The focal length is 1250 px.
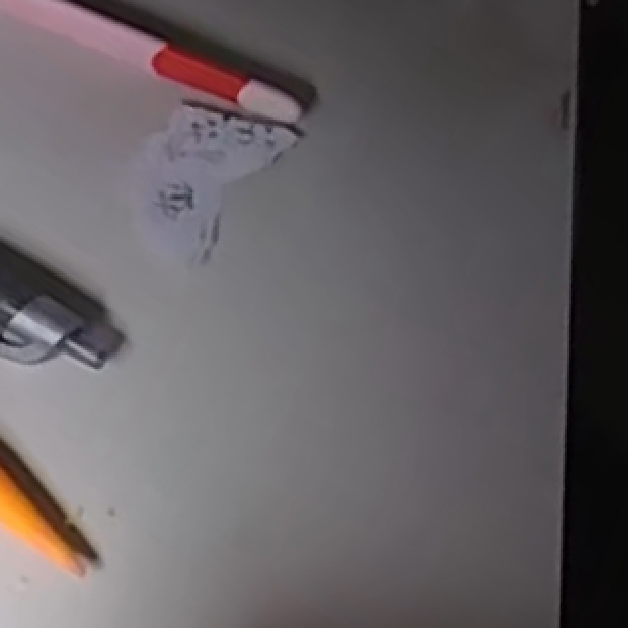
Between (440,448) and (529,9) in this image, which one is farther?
(529,9)

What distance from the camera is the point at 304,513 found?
0.844ft

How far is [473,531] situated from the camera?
0.257 metres

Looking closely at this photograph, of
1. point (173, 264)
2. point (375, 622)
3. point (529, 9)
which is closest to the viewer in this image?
point (375, 622)

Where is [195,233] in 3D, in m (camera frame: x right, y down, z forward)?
(-0.027, -0.018, 0.279)

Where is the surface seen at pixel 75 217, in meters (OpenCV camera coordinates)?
(-0.053, -0.021, 0.279)

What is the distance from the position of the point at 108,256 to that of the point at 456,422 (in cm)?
8.3

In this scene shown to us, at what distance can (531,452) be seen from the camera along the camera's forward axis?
26.4cm

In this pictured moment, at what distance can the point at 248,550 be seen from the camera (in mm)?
253

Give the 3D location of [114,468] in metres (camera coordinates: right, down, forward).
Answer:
(-0.040, 0.031, 0.256)

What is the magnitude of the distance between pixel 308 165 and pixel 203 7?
0.052 meters

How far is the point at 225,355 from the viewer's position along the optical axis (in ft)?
0.883

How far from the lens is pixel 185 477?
0.258 m

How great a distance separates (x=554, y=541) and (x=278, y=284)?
7.9 centimetres

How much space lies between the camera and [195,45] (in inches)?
11.70

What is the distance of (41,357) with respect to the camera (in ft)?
0.853

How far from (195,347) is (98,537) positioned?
44 mm

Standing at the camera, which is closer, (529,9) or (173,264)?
(173,264)

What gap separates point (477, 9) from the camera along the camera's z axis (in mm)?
313

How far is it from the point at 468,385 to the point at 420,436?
0.053 ft

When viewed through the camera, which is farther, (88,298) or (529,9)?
(529,9)

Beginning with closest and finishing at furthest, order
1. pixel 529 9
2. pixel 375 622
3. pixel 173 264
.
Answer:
pixel 375 622 → pixel 173 264 → pixel 529 9

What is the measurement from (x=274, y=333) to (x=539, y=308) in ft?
0.191
